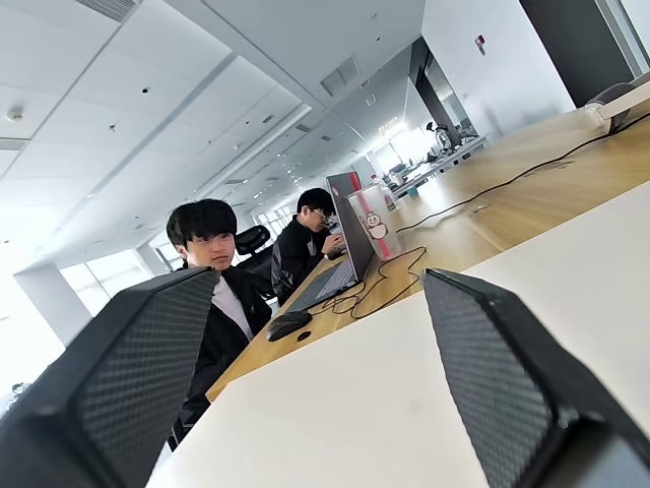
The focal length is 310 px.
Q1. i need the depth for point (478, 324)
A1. Close to 7 centimetres.

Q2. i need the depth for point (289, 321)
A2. Close to 73 centimetres.

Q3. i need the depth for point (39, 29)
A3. Close to 146 centimetres.

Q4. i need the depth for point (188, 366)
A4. Close to 8 centimetres.

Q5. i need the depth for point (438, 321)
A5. Close to 9 centimetres.

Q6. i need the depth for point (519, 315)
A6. Close to 6 centimetres.

